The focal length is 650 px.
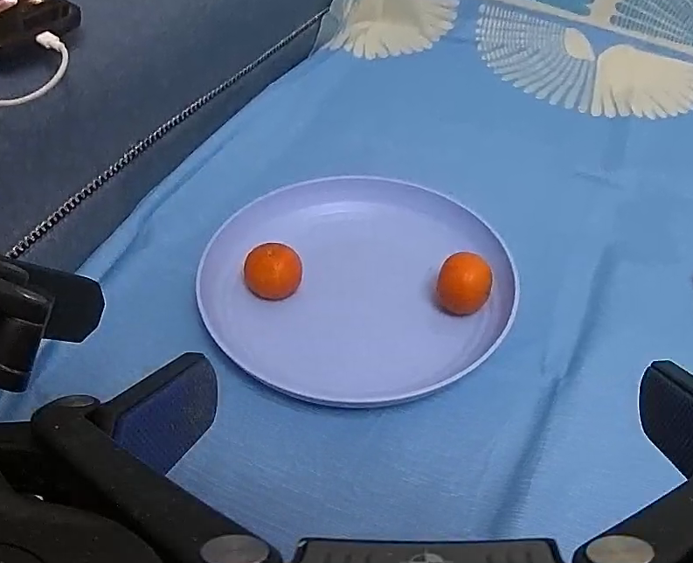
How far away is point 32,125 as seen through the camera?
37.3 cm

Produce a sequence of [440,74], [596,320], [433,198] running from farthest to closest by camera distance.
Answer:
[440,74] > [433,198] > [596,320]

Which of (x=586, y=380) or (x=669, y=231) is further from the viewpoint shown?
(x=669, y=231)

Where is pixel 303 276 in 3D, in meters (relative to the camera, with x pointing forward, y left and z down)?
(0.427, 0.028, -0.003)

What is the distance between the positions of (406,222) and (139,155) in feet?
0.684

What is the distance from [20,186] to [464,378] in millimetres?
295

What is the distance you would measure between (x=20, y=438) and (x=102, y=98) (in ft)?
1.265

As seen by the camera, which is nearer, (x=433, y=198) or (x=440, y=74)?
(x=433, y=198)

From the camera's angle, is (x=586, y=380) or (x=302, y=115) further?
(x=302, y=115)

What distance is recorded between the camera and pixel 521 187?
1.658 ft

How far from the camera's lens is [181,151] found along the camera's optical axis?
52.2 cm

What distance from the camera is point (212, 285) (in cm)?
40.6

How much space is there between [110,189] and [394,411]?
0.257 meters

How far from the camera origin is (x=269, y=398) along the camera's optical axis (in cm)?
36.3

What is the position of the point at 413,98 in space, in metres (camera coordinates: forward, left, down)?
(0.608, -0.063, -0.175)

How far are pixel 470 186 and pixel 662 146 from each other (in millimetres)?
195

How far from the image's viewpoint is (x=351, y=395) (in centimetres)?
36.0

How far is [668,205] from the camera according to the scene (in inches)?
18.80

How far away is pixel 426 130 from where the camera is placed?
0.566 meters

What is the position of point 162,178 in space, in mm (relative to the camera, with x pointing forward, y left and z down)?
(506, 149, -79)

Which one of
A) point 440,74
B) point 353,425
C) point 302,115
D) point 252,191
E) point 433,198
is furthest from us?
point 440,74

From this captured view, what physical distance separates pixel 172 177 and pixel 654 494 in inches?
15.42

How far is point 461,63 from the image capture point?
65.6 cm
